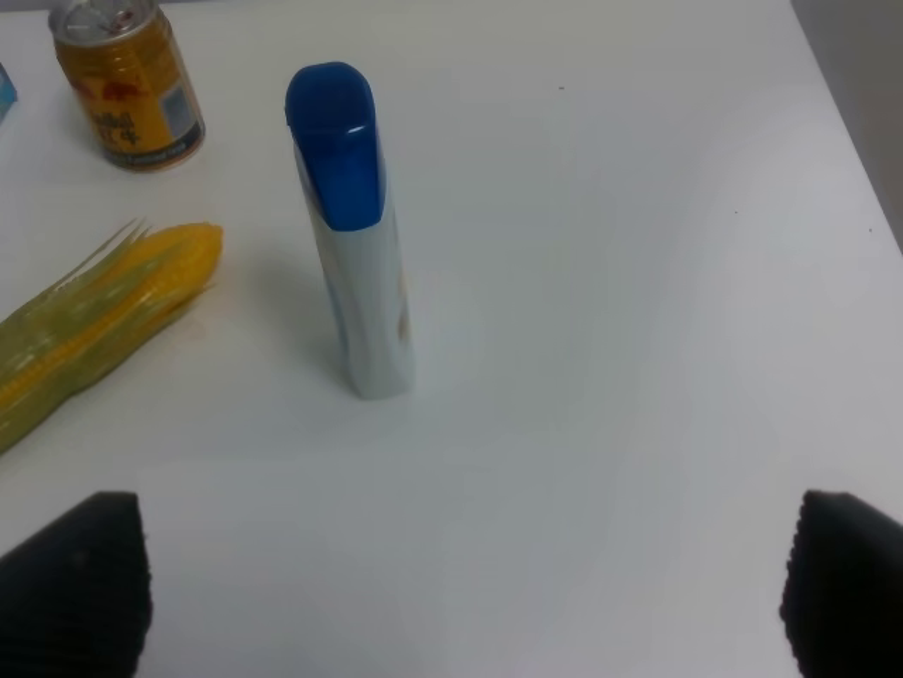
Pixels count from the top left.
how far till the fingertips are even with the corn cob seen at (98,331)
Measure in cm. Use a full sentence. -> Projected onto the approach axis, the distance from the fingertips to the corn cob seen at (98,331) comes to 29.3 centimetres.
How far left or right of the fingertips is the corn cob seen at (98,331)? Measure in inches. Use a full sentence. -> The lateral offset of the corn cob seen at (98,331) from the gripper fingertips is 6.9 inches left.
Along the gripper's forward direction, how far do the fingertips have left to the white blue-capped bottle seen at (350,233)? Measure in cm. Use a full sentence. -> Ignoring sideways offset, the white blue-capped bottle seen at (350,233) is ahead of the fingertips along the gripper's pointing direction by 22.0 centimetres.
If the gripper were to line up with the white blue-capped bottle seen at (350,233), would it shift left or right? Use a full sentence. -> In the photo, the white blue-capped bottle seen at (350,233) is found to the left of the gripper.
